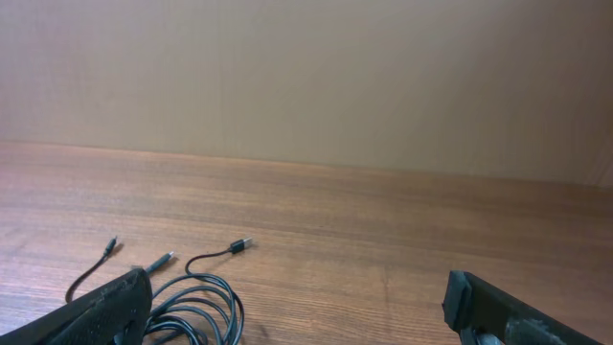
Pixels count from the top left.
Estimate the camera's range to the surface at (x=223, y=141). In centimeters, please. Approximately 63.9 centimeters.
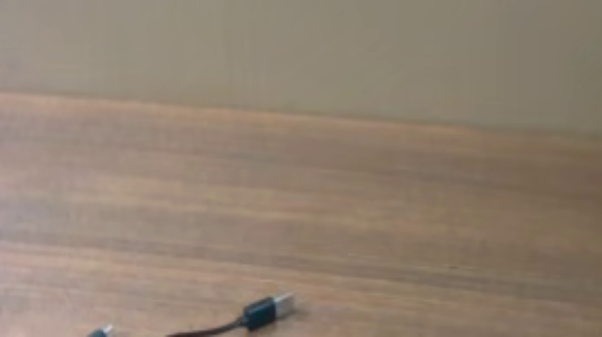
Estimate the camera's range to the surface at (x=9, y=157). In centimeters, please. Approximately 58.9 centimeters.
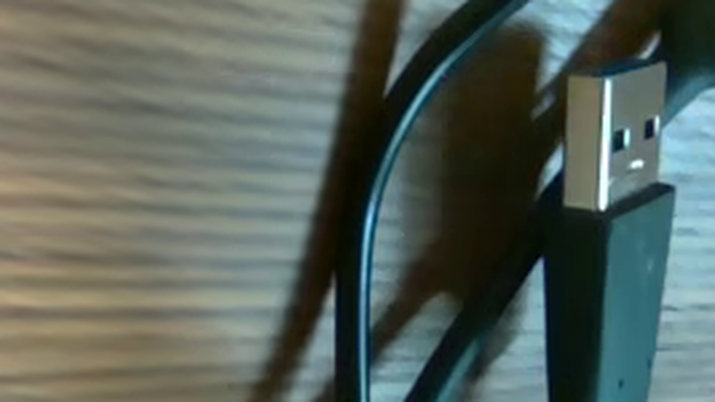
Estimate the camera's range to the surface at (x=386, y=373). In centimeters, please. Approximately 9.5 centimeters.
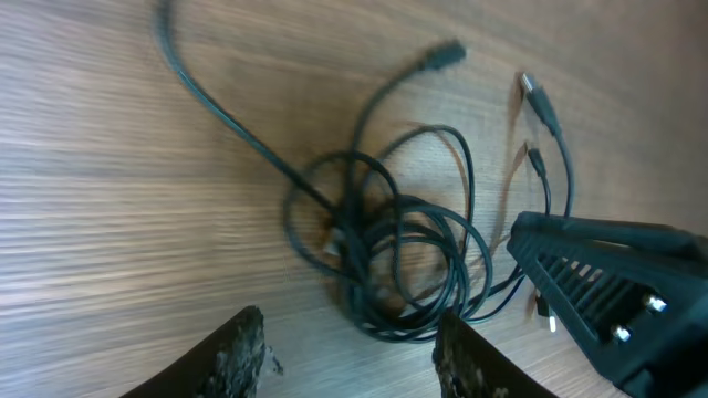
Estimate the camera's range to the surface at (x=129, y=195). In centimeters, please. Approximately 13.1 centimeters.
